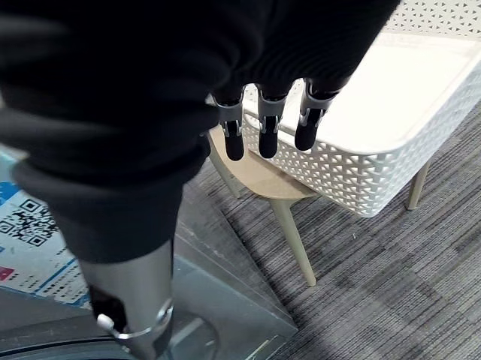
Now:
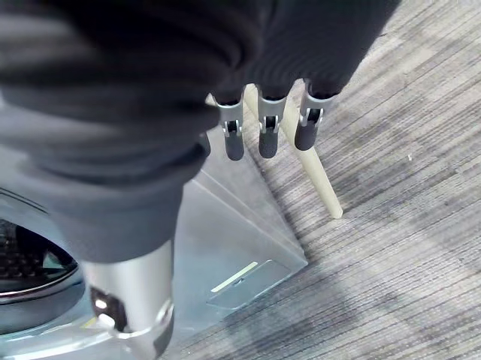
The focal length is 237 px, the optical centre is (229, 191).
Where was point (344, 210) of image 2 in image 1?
[316, 278]
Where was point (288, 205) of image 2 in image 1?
[271, 274]
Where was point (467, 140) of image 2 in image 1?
[387, 225]
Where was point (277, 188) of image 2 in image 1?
[259, 258]
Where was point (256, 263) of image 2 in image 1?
[267, 341]
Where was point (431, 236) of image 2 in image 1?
[377, 298]
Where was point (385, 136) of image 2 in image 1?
[334, 217]
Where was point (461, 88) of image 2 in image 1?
hidden
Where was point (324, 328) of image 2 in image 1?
out of view
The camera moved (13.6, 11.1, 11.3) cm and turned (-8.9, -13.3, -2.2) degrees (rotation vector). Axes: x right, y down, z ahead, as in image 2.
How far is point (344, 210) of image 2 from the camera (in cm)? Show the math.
Match in image 1: (316, 278)
Lens distortion: small
Without the rotation = (316, 278) rotated by (8.9, 13.3, 2.2) degrees = (376, 250)
Disparity in y = 250 - 210 = 40 px
Pixels from centre = 250 - 191 = 59 px
Depth = (focal length * move down - pixels from centre * move ahead) / disparity = (237 * 11.1 - 59 * 11.3) / 40 = (2630.7 - 666.7) / 40 = 1964 / 40 = 49.1 cm
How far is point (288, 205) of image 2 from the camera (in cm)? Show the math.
Match in image 1: (271, 274)
Lens distortion: small
Without the rotation = (271, 274) rotated by (8.9, 13.3, 2.2) degrees = (325, 241)
Disparity in x = 325 - 288 = 37 px
Pixels from centre = 325 - 229 = 96 px
Depth = (focal length * move right - pixels from centre * move ahead) / disparity = (237 * 13.6 - 96 * 11.3) / 37 = (3223.2 - 1084.8) / 37 = 2138.4 / 37 = 57.8 cm
